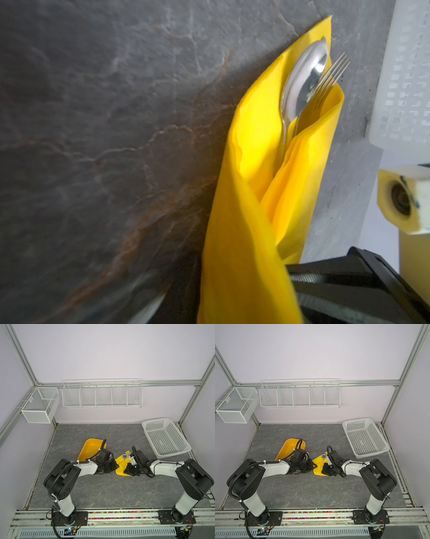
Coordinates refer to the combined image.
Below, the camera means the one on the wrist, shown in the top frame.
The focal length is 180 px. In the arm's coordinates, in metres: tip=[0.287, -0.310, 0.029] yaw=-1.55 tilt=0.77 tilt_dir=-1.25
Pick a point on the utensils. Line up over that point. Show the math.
Utensils: at (302, 81)
Spot straight below the gripper: (206, 249)
Offset right in the image ≈ 0.055 m
Offset up in the image ≈ 0.085 m
Image right, in the arm's axes = (cos(yaw), sin(yaw)) = (cos(-1.55), sin(-1.55)) = (0.021, -1.000)
Image up, in the arm's axes = (-sin(yaw), cos(yaw)) = (1.000, 0.021)
Move = offset right * image right + offset up * image up = 0.055 * (0.021, -1.000) + 0.085 * (1.000, 0.021) = (0.086, -0.053) m
New position = tip + move = (0.287, -0.310) + (0.086, -0.053) = (0.373, -0.363) m
Distance to move = sqrt(0.086^2 + (-0.053)^2) = 0.101 m
Lined up before moving (within 0.02 m)? 0.101 >= 0.02, so no
